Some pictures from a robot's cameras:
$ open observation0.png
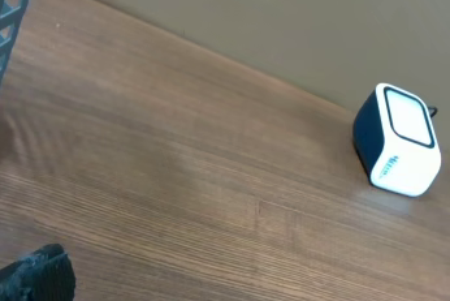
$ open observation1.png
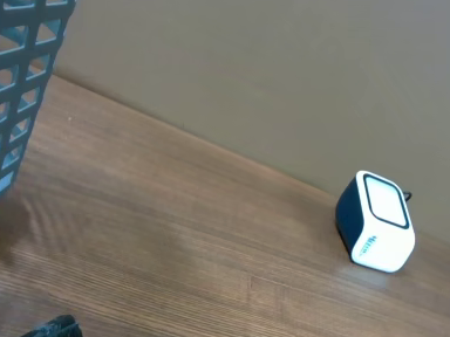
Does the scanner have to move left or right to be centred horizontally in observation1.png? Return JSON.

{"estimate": "left"}

